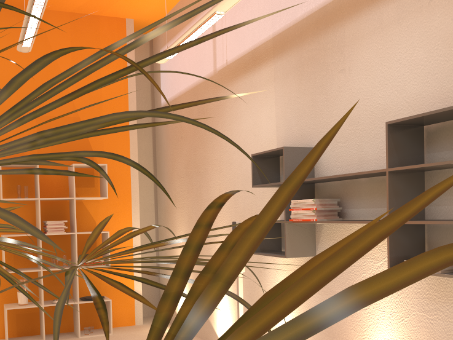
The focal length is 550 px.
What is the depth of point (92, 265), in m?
6.399
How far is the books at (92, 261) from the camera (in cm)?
639.5
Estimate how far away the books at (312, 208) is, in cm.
367.9
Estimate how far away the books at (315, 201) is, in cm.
368.4
